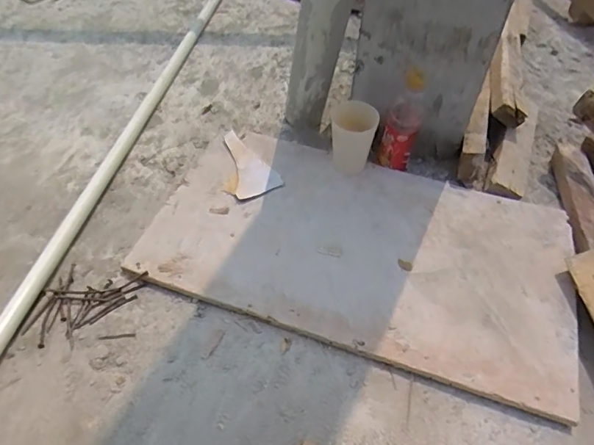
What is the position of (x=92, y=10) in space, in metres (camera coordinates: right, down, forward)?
(-0.528, -0.547, 1.216)

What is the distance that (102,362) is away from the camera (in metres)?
0.59

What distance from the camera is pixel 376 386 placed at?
1.926 ft

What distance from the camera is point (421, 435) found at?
0.55m

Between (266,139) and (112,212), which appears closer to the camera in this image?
(112,212)

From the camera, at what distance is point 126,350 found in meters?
0.60

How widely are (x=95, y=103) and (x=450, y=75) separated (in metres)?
0.67

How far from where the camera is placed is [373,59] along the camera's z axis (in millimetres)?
753

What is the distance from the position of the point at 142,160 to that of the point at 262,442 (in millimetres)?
531

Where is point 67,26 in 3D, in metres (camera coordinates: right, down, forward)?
(-0.561, -0.480, 1.152)

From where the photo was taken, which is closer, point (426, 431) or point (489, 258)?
point (426, 431)

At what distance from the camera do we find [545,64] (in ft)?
3.73

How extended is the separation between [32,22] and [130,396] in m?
1.03

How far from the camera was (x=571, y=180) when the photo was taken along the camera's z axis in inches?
32.02

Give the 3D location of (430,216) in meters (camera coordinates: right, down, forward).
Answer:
(0.214, -0.010, 0.757)

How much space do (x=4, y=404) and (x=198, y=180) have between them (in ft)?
1.34

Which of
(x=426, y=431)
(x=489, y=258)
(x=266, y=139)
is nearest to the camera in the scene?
(x=426, y=431)

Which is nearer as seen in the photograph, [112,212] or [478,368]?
[478,368]

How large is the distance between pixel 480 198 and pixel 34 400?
69.9 cm

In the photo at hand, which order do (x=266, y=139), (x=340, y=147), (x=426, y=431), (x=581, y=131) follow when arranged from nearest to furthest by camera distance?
(x=426, y=431) < (x=340, y=147) < (x=266, y=139) < (x=581, y=131)

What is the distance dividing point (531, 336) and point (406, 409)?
0.20 metres

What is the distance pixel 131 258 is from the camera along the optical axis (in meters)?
0.68

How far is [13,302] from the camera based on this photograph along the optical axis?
0.61m
